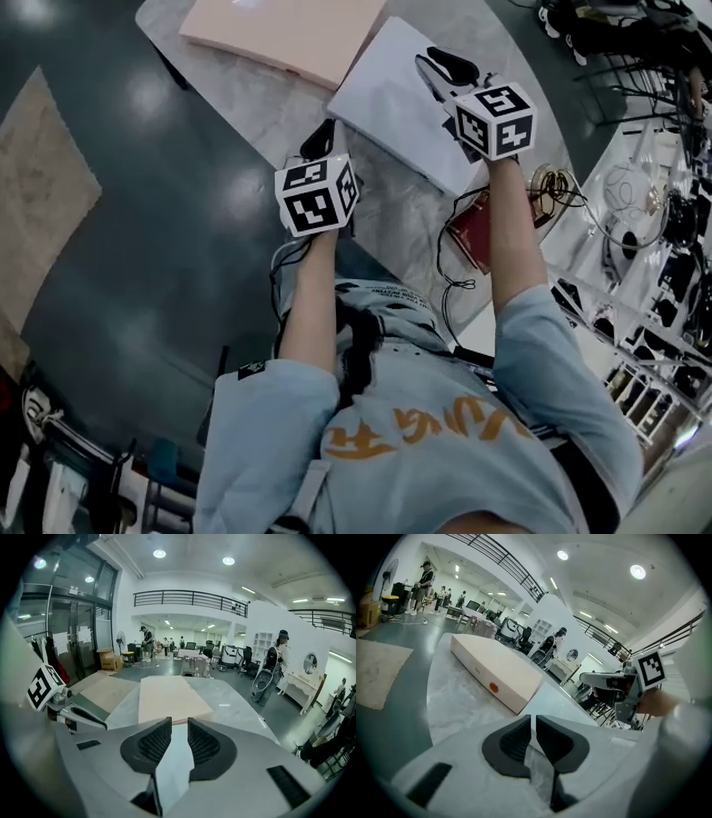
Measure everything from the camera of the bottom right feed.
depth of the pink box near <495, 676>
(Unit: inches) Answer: 7.3 in
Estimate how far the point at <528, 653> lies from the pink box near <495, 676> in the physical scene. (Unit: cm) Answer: 379.7 cm
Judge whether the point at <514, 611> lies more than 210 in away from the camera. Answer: Nope
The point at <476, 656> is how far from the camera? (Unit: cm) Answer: 19.9 cm
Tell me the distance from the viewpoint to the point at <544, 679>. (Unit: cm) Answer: 54.0 cm
